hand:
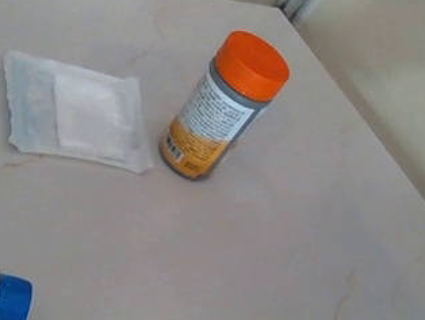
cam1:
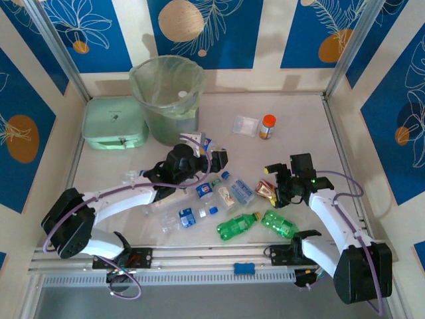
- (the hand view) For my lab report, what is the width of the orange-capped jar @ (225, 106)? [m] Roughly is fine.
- 0.05m
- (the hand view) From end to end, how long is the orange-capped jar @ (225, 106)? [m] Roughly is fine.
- 0.12m
